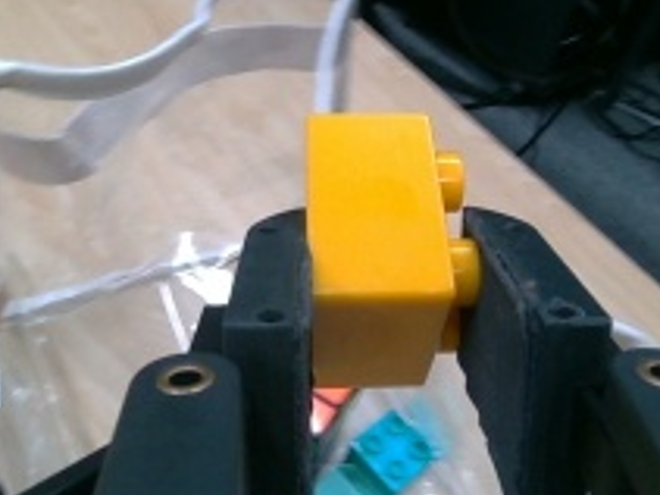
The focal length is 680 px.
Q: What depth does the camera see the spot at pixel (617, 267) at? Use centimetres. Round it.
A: 49
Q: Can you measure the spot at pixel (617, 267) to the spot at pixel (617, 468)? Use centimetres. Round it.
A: 46
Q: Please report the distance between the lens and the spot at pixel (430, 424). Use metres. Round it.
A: 0.37
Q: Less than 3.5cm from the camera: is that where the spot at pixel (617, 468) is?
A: no
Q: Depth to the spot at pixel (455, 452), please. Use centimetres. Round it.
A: 36
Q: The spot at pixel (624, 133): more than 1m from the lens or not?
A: yes
